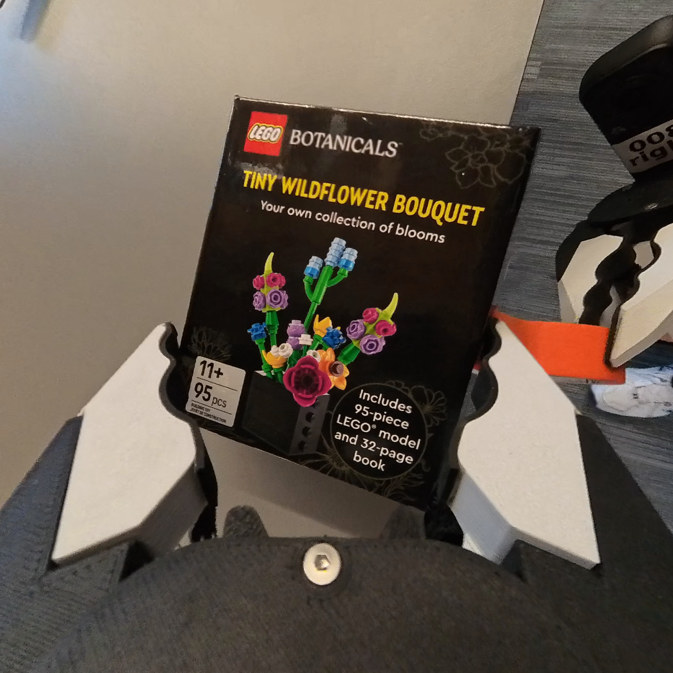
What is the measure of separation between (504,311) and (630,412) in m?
0.360

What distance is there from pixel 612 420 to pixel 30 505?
1066 mm

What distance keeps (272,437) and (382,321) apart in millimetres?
61

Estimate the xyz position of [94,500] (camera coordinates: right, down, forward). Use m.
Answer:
(-0.048, 0.032, 0.062)

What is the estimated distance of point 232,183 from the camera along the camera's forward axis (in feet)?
0.416

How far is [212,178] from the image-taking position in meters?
0.194

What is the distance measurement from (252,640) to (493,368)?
0.086 meters

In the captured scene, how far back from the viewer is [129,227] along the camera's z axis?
20.7 cm

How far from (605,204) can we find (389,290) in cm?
21.9

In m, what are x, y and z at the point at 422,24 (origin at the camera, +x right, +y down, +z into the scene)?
(0.044, -0.160, 0.166)

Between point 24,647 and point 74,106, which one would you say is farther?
point 74,106

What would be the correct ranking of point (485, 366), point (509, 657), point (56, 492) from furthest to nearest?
point (485, 366) > point (56, 492) > point (509, 657)

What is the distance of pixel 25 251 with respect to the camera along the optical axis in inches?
8.89

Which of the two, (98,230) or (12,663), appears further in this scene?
(98,230)

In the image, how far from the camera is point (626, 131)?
0.203 meters

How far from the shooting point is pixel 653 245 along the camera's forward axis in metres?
0.173

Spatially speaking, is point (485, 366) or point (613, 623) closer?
point (613, 623)

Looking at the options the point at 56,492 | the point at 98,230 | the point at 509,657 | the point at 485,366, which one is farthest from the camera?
the point at 98,230

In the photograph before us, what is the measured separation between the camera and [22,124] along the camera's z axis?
0.737 ft

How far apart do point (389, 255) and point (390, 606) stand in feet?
0.312

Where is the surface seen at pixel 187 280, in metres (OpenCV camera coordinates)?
(-0.093, -0.035, 0.198)

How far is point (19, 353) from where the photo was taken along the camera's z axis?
22.9 centimetres

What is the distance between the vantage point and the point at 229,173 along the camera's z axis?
12.7 centimetres
